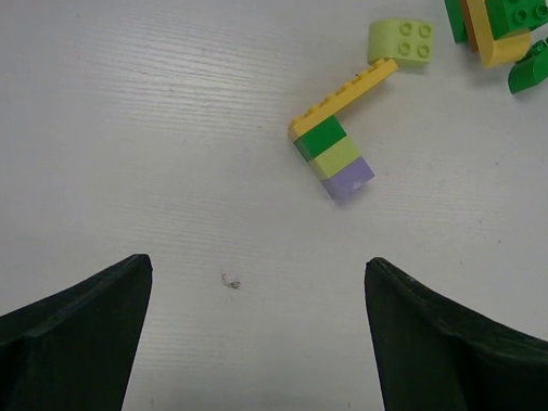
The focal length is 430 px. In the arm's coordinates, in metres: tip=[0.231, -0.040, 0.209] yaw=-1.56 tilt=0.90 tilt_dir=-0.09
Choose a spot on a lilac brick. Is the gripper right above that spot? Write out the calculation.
Lilac brick: at (357, 172)
Spot straight below the gripper: (234, 240)
Offset right in the image ≈ 0.091 m
Offset up in the image ≈ 0.053 m
Image right, in the arm's axes = (cos(yaw), sin(yaw)) = (cos(-1.56), sin(-1.56)) = (0.011, -1.000)
Image up, in the arm's axes = (-sin(yaw), cos(yaw)) = (1.000, 0.011)
Move = offset right * image right + offset up * image up = 0.091 * (0.011, -1.000) + 0.053 * (1.000, 0.011) = (0.054, -0.090) m
Target = tip + move = (0.231, -0.040) + (0.054, -0.090) = (0.285, -0.130) m
Distance to move = sqrt(0.054^2 + (-0.090)^2) = 0.105 m
Lined up (within 0.02 m)? 0.105 >= 0.02, so no
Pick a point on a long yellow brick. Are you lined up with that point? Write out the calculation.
Long yellow brick: at (384, 68)
Spot straight below the gripper: (234, 240)
Offset right in the image ≈ 0.111 m
Offset up in the image ≈ 0.133 m
Image right, in the arm's axes = (cos(yaw), sin(yaw)) = (cos(-1.56), sin(-1.56)) = (0.011, -1.000)
Image up, in the arm's axes = (-sin(yaw), cos(yaw)) = (1.000, 0.011)
Move = offset right * image right + offset up * image up = 0.111 * (0.011, -1.000) + 0.133 * (1.000, 0.011) = (0.134, -0.110) m
Target = tip + move = (0.231, -0.040) + (0.134, -0.110) = (0.365, -0.150) m
Distance to move = sqrt(0.134^2 + (-0.110)^2) = 0.173 m
Lined up (within 0.02 m)? 0.173 >= 0.02, so no
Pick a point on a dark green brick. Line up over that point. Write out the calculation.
Dark green brick: at (517, 9)
Spot straight below the gripper: (234, 240)
Offset right in the image ≈ 0.192 m
Offset up in the image ≈ 0.165 m
Image right, in the arm's axes = (cos(yaw), sin(yaw)) = (cos(-1.56), sin(-1.56)) = (0.011, -1.000)
Image up, in the arm's axes = (-sin(yaw), cos(yaw)) = (1.000, 0.011)
Move = offset right * image right + offset up * image up = 0.192 * (0.011, -1.000) + 0.165 * (1.000, 0.011) = (0.167, -0.190) m
Target = tip + move = (0.231, -0.040) + (0.167, -0.190) = (0.398, -0.230) m
Distance to move = sqrt(0.167^2 + (-0.190)^2) = 0.253 m
Lined up already (within 0.02 m)? 0.253 >= 0.02, so no
